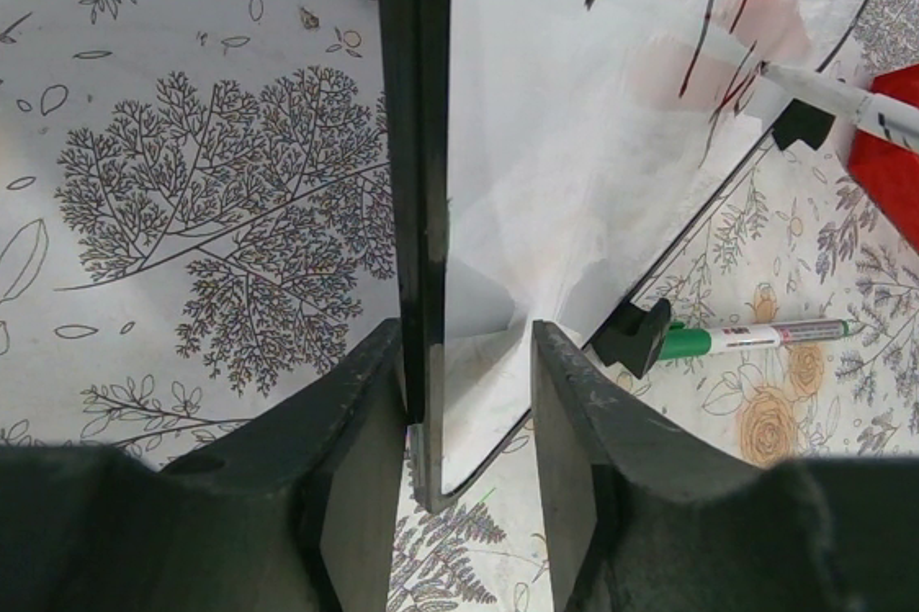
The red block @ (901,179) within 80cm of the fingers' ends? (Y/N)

Y

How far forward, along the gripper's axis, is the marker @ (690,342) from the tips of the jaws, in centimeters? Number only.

6.3

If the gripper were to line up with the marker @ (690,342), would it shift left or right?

right

